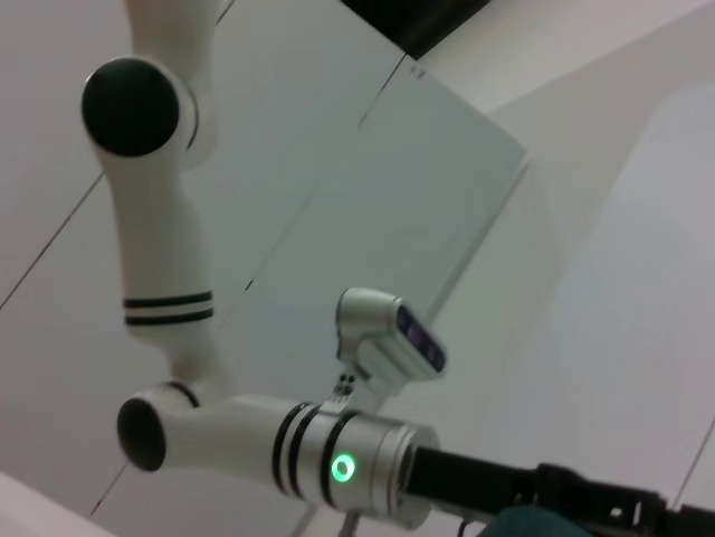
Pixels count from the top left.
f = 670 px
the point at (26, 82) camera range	4.0 feet
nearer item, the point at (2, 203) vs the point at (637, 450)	the point at (637, 450)
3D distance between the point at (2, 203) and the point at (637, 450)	3.6 feet
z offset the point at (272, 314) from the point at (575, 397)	1.5 feet
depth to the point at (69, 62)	4.1 feet
